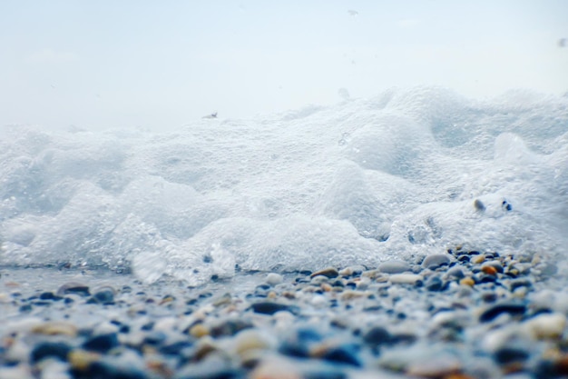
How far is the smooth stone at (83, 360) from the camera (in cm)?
77.8
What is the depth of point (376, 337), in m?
0.812
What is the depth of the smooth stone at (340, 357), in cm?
76.9
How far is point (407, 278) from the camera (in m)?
0.979
